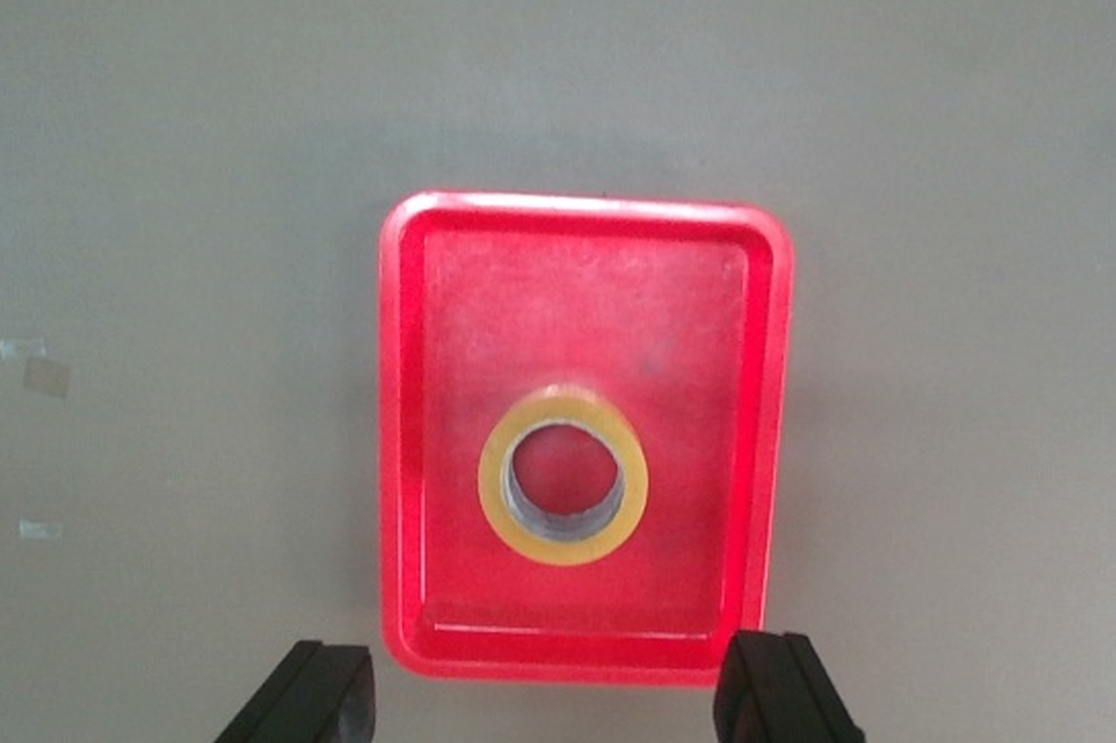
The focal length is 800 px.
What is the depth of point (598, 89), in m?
0.515
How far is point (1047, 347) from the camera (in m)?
0.547
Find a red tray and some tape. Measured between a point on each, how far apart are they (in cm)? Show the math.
Red tray: at (581, 352), depth ≈ 54.5 cm
Tape: at (544, 536), depth ≈ 52.1 cm
Difference in the image plane ≈ 12.5 cm
Depth difference = 54.5 - 52.1 = 2.4 cm
Distance = sqrt(difference in the image plane^2 + depth difference^2) = sqrt(12.5^2 + 2.4^2) = 12.7 cm
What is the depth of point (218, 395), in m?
0.550
